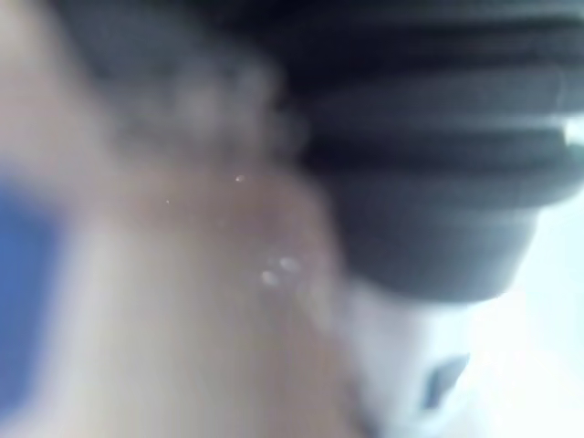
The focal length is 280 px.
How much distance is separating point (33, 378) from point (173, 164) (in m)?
0.132

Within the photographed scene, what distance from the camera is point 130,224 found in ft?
0.760

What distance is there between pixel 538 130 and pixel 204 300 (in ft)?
0.422

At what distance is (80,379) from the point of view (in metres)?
0.210

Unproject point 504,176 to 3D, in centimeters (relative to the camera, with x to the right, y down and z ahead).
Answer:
(4.6, -1.1, 6.2)

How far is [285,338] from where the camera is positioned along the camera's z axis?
0.123 metres

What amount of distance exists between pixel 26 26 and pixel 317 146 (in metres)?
0.119

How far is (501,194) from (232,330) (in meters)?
0.111

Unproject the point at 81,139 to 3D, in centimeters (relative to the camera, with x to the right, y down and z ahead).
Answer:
(-13.9, -5.7, 17.6)

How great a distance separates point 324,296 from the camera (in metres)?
0.112

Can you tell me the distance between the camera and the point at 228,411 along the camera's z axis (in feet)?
0.377

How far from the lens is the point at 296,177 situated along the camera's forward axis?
3.82 inches

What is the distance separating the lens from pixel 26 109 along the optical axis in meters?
0.126

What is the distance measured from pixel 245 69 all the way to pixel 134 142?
0.068 m

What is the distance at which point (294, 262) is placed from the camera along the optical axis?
0.122 metres

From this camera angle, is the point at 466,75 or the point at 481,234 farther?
the point at 466,75

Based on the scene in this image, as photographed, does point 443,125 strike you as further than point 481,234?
Yes

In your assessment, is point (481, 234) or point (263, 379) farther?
point (263, 379)

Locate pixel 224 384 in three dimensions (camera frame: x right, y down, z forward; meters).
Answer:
(-0.032, 0.067, 0.118)

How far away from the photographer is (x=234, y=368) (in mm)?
120

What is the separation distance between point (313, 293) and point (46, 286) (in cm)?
14.4
